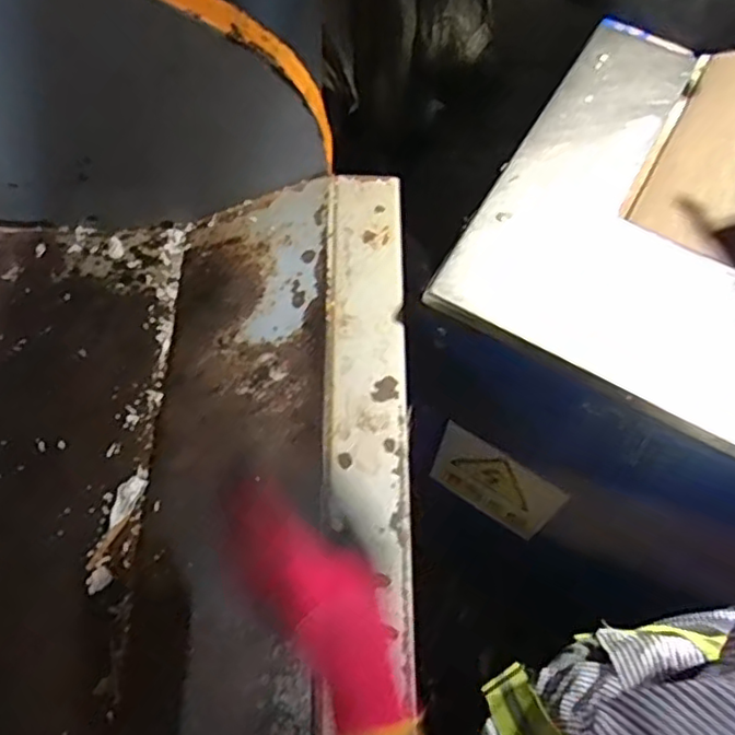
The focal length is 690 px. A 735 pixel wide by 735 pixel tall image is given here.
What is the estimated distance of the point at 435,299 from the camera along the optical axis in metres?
0.589

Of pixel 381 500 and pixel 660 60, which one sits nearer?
pixel 381 500

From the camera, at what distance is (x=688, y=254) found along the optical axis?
0.618m

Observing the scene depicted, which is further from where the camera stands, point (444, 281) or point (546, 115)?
point (546, 115)

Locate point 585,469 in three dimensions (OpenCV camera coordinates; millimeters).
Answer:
(203, 96, 662)

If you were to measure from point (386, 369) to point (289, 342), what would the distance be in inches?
3.69

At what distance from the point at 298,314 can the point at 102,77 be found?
10.94 inches

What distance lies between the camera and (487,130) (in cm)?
176.9

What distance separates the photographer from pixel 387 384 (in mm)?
595

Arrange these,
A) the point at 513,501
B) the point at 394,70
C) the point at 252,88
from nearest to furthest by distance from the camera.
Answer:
the point at 252,88 → the point at 513,501 → the point at 394,70

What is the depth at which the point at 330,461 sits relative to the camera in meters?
0.548

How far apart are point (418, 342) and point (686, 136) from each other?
0.338 meters

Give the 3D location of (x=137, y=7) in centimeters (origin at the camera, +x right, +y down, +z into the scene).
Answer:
(-18.4, -28.7, 53.1)

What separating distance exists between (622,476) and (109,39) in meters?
0.589

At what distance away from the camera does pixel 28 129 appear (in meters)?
0.647

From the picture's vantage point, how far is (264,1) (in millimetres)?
1422

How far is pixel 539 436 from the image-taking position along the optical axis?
2.168ft

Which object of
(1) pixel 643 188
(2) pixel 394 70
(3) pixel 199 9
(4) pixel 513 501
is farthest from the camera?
(2) pixel 394 70

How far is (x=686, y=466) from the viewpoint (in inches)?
22.84

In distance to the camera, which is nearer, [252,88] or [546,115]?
[252,88]

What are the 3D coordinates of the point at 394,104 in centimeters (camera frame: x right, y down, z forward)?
(6.6, -67.2, 175.5)

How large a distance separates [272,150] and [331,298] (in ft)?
0.563

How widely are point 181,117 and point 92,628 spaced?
1.552 ft
